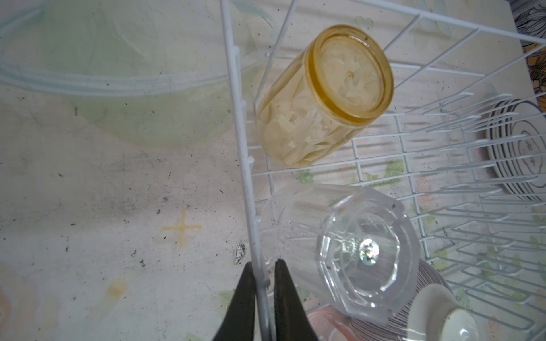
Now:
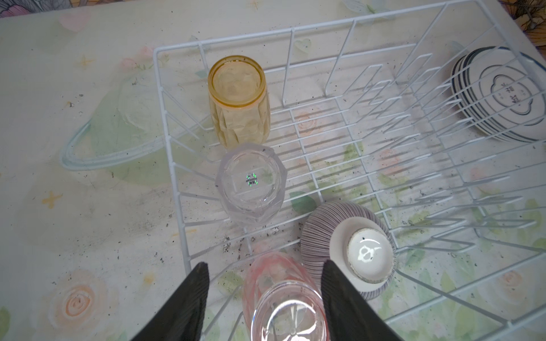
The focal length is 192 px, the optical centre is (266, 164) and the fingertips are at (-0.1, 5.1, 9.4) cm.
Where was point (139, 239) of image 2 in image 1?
[109, 225]
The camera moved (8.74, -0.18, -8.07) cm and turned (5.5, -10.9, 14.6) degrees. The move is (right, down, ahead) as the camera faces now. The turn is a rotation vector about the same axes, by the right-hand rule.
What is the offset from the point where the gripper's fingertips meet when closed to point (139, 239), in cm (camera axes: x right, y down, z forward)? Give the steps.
In image 1: (109, 225)
Lens distortion: small
Corrected for the turn = (109, 225) rotated by (-5.5, 10.9, -14.6) degrees = (177, 268)
Shift in x = 177 - 139 = 38 px
Pixels from centre = 177 - 266 = -89 px
Depth = (focal length × move right - pixels from centre × move ahead) / shift = (192 × 8.74 - (-89) × (-8.07)) / 38 = (1678.08 - 718.23) / 38 = 959.85 / 38 = 25.3 cm
Right of the camera ≈ -16.7 cm
Down from the camera ≈ 9.3 cm
From the fingertips = (right, down, depth) - fingertips = (-16.7, 9.3, 25.3) - (-0.1, 5.1, 9.4) = (-16.6, 4.2, 15.9) cm
Between the fingers? no
